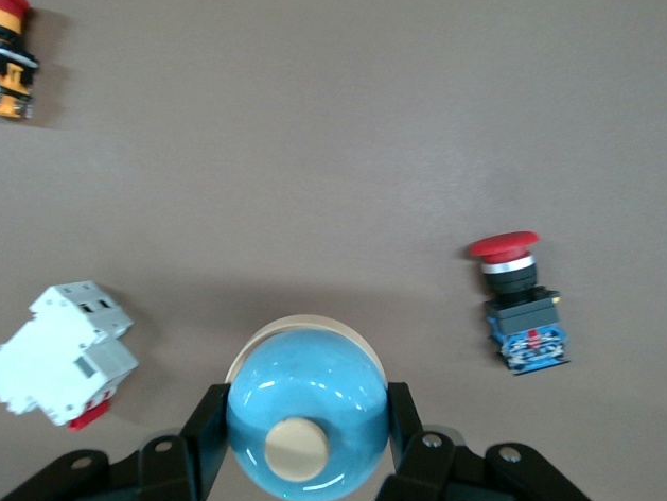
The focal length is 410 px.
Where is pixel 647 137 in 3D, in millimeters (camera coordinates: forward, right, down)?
(247, 191, -69)

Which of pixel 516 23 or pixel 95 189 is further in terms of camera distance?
pixel 95 189

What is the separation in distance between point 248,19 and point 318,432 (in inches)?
10.07

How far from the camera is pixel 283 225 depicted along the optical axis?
0.27 meters

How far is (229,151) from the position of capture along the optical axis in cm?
27.1

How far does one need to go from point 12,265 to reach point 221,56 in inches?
8.15

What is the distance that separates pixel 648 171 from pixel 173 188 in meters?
0.30

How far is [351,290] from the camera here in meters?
0.27

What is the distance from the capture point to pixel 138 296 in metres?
0.28

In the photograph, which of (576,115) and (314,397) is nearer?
(314,397)

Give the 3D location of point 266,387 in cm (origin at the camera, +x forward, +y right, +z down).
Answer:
(13.2, -2.1, 4.4)

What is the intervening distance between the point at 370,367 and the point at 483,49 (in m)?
0.21

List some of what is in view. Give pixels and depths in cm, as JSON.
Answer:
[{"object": "blue bell", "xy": [313, 383], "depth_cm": 13.1}]

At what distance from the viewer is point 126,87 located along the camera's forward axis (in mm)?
276

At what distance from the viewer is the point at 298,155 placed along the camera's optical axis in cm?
26.7

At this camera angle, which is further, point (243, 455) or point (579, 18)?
point (579, 18)

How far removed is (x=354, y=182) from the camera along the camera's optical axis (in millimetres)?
265

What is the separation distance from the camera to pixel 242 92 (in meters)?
0.27
